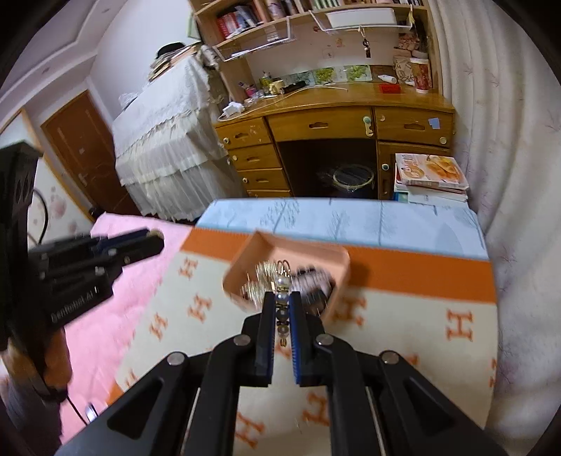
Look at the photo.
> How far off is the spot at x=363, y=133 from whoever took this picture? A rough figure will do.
77 centimeters
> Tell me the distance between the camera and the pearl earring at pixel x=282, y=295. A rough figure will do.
13 centimeters
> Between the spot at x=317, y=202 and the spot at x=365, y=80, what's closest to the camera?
the spot at x=317, y=202
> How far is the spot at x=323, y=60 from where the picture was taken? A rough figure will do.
94 centimeters
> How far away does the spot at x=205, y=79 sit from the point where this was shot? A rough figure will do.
94 centimeters
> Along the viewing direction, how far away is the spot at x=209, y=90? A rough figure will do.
101 centimeters
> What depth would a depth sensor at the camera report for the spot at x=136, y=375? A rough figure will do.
30 centimeters
